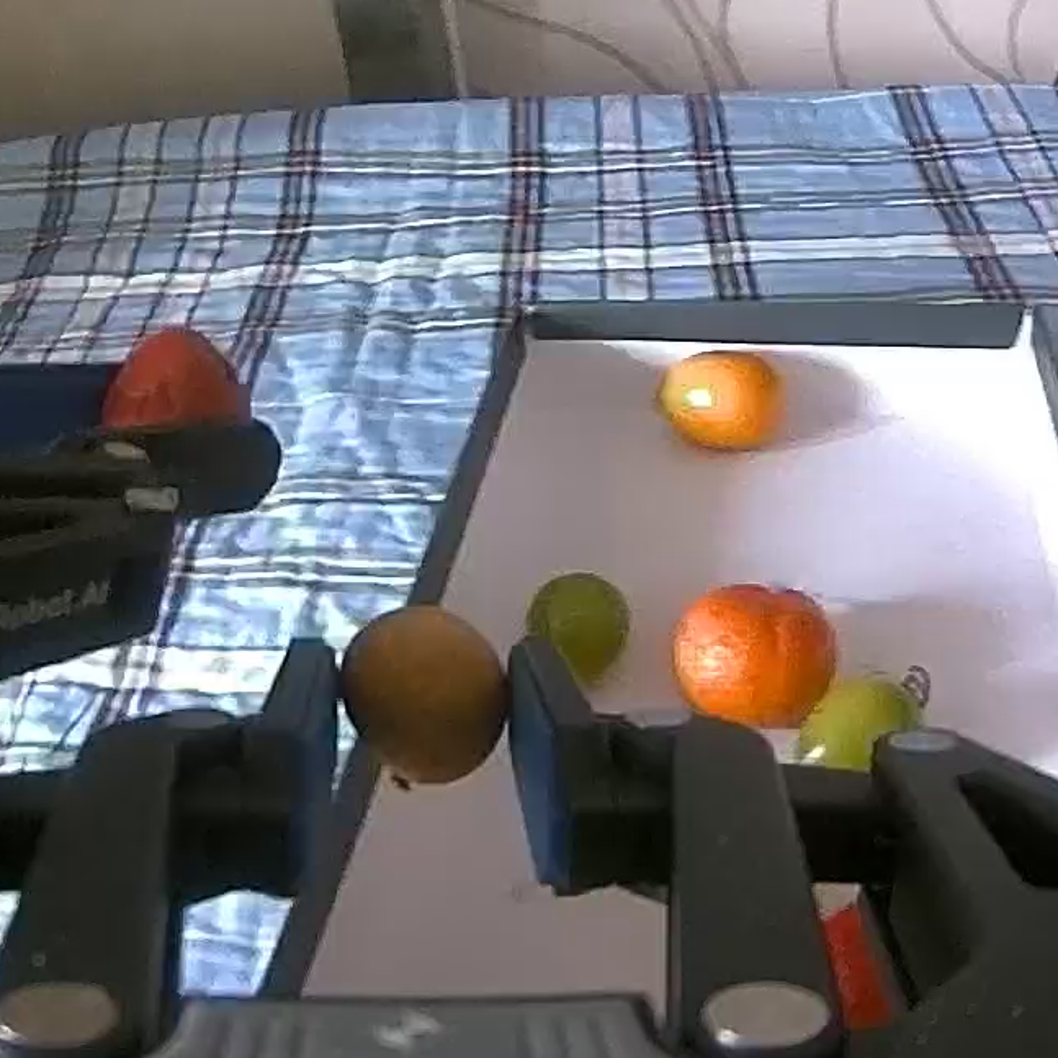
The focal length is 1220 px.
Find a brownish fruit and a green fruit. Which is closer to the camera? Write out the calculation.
Brownish fruit: at (425, 695), depth ≈ 12.8 cm
Green fruit: at (870, 695), depth ≈ 25.8 cm
Comparison: 12.8 < 25.8
Closer: brownish fruit
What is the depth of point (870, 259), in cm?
46.4
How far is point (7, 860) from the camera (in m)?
0.08
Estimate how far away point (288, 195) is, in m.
0.57
